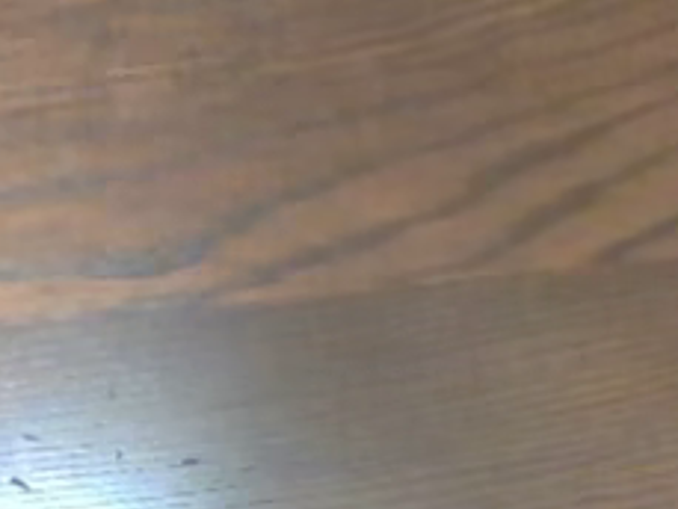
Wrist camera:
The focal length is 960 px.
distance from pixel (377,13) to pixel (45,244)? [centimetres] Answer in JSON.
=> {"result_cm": 14.7}
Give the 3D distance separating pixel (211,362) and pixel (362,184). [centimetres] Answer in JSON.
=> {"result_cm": 8.5}
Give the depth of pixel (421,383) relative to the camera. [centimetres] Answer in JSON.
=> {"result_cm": 35.7}
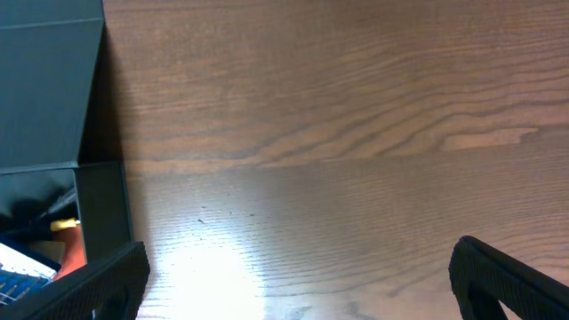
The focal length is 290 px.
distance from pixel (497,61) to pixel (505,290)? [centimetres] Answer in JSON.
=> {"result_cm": 37.5}
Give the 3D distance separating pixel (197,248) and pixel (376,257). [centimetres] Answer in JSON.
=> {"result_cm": 22.2}
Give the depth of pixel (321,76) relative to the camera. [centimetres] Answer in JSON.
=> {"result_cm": 34.2}
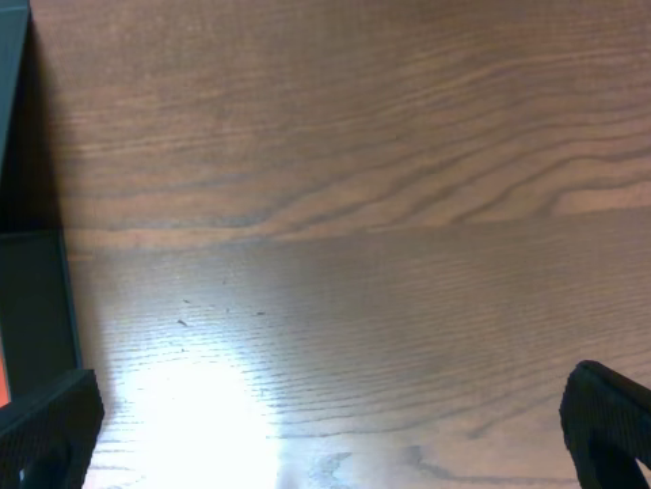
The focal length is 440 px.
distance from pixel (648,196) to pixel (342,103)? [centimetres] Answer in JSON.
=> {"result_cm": 25.4}
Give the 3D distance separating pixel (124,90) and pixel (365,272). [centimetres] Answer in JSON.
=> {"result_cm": 23.2}
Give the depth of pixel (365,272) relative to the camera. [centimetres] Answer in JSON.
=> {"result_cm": 35.0}
